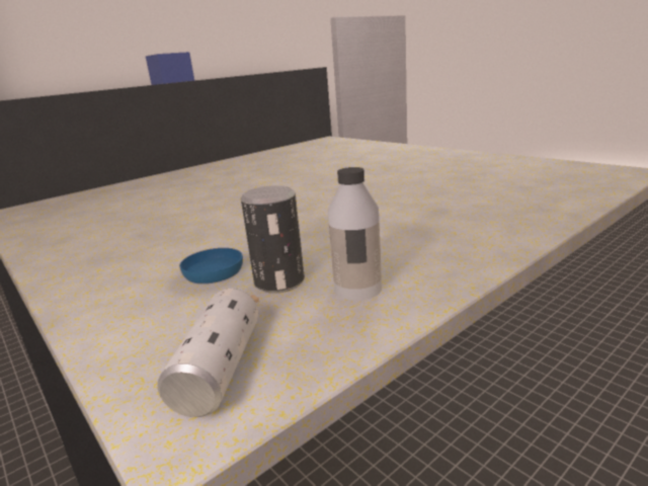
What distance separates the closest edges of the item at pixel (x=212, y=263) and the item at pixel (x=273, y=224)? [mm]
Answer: About 34 mm
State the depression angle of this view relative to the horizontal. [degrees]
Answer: About 22 degrees
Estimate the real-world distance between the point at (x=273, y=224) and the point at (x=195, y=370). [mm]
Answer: About 216 mm
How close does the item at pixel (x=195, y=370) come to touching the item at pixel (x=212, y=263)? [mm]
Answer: About 117 mm
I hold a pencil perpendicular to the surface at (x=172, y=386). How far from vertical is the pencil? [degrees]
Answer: About 90 degrees
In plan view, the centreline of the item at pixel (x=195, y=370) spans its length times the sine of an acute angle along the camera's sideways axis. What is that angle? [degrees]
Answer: About 8 degrees
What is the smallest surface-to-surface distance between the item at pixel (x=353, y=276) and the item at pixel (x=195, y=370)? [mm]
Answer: About 106 mm
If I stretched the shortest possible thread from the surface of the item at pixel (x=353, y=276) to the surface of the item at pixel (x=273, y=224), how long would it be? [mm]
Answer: About 43 mm
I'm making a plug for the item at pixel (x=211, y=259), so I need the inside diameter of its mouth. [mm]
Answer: About 83 mm
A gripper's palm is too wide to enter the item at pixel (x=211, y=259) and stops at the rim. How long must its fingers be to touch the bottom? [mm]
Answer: About 14 mm
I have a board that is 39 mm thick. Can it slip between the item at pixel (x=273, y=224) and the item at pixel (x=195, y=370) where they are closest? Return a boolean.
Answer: True
